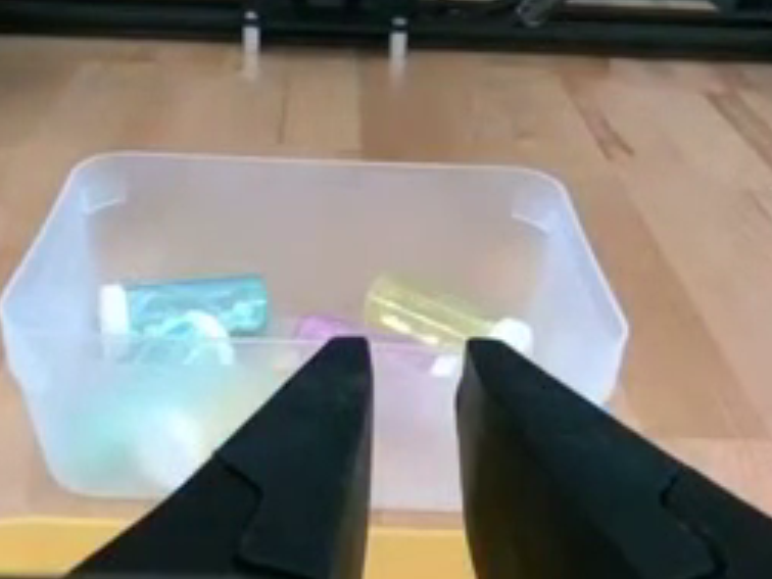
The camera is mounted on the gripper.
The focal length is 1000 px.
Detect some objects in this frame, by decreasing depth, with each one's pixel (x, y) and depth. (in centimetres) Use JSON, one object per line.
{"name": "yellow bottle", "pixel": [396, 304], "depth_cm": 41.0}
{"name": "blue bottle", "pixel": [240, 304], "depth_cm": 39.1}

